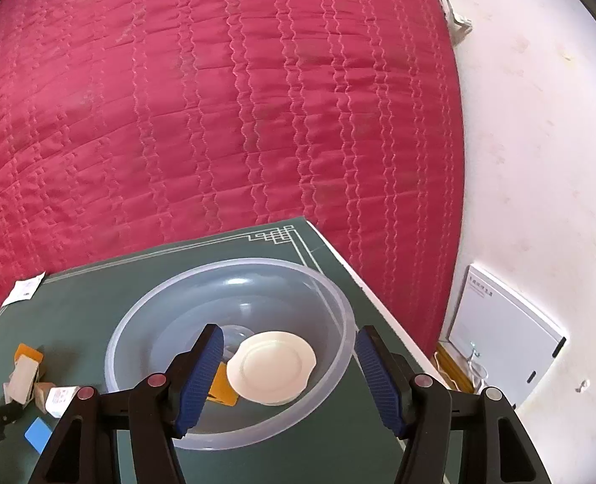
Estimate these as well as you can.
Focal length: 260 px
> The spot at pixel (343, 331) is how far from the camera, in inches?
About 7.2in.
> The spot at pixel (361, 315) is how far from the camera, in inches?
About 9.7in.
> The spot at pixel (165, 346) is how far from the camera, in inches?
About 8.7in.
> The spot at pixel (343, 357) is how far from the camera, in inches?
About 6.4in.
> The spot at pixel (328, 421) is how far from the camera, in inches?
About 5.8in.
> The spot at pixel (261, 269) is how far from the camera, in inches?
About 11.6in.
